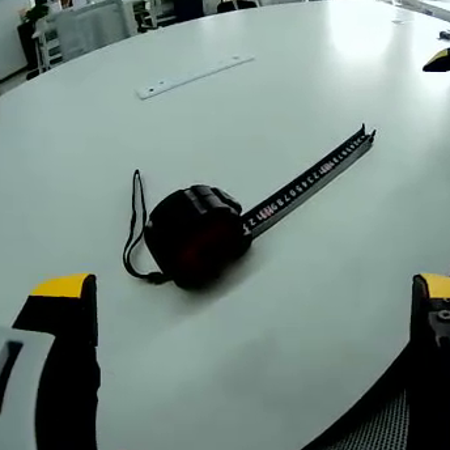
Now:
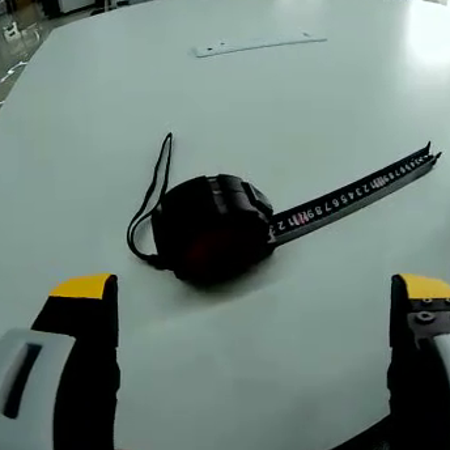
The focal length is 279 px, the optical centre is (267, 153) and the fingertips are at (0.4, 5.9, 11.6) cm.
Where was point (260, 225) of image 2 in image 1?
[235, 220]
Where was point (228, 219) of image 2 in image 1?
[208, 217]
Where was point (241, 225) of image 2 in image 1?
[220, 222]
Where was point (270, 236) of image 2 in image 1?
[245, 229]
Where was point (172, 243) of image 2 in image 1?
[165, 252]
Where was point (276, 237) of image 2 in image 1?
[251, 230]
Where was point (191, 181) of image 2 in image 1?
[170, 196]
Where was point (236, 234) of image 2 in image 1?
[217, 231]
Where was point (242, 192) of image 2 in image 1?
[213, 195]
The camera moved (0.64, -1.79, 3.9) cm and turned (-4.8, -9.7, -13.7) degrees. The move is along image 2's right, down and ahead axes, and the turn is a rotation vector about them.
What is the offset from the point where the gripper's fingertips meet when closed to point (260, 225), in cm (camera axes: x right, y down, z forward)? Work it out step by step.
In image 1: (235, 220)
Lens distortion: small
Corrected for the turn = (235, 220) rotated by (4.8, 9.7, 13.7) degrees = (270, 192)
Parallax in y = 192 − 225 = -33 px
Pixels from centre = 192 − 153 = 39 px
Depth = (focal length × move down − pixels from centre × move ahead) ÷ parallax = (279 × (-1.79) − 39 × 3.9) ÷ (-33) = (-499.41 − 152.1) ÷ (-33) = -651.51 ÷ (-33) = 19.7 cm
Right of the camera ≈ -0.5 cm
Down from the camera ≈ 5.3 cm
Offset = (right, down, depth) − fingertips = (-0.5, 5.3, 19.7) − (0.4, 5.9, 11.6) = (-0.9, -0.6, 8.1) cm
Between the fingers? no
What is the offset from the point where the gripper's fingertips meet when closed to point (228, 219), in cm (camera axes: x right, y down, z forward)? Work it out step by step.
In image 1: (208, 217)
Lens distortion: small
Corrected for the turn = (208, 217) rotated by (4.8, 9.7, 13.7) degrees = (246, 182)
Parallax in y = 182 − 219 = -37 px
Pixels from centre = 182 − 153 = 29 px
Depth = (focal length × move down − pixels from centre × move ahead) ÷ parallax = (279 × (-1.79) − 29 × 3.9) ÷ (-37) = (-499.41 − 113.1) ÷ (-37) = -612.51 ÷ (-37) = 16.6 cm
Right of the camera = (x − centre x) × depth ÷ focal length = (228 − 267) × 16.6 ÷ 279 = -2.3 cm
Down from the camera = (y − centre y) × depth ÷ focal length = (219 − 153) × 16.6 ÷ 279 = 3.9 cm
Offset = (right, down, depth) − fingertips = (-2.3, 3.9, 16.6) − (0.4, 5.9, 11.6) = (-2.7, -2.0, 5.0) cm
Between the fingers? no
